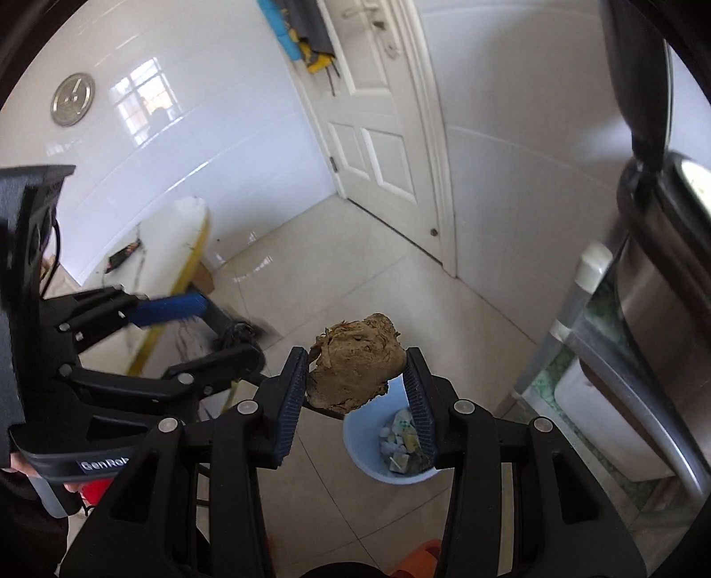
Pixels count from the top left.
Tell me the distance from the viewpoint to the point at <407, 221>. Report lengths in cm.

around 114.1 cm

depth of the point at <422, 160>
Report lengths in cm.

around 77.8 cm

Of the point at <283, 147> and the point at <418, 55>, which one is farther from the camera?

the point at <283, 147>

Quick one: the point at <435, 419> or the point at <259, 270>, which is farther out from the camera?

the point at <259, 270>

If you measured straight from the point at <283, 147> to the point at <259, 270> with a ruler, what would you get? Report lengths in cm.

around 71.1 cm

